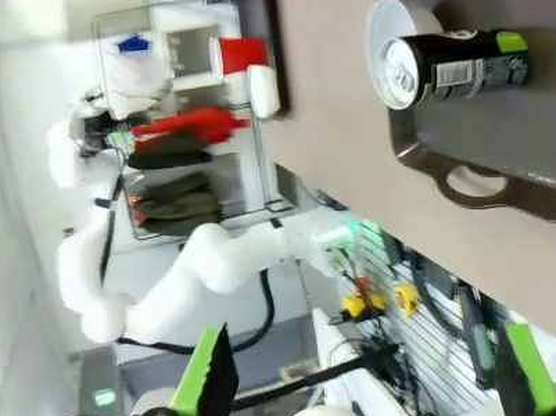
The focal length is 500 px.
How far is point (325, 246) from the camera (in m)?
1.227
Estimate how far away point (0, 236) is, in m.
3.196
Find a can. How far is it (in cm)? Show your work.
Pixel: (454, 64)
Edge pixels: (447, 32), (458, 97)
Apparent span = sqrt((458 - 447)^2 + (97 - 32)^2) = 66 px
True span: about 4.8 cm
Depth = focal length * true span / apparent span = 500 * 4.8 / 66 = 36.4 cm
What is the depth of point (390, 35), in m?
0.501
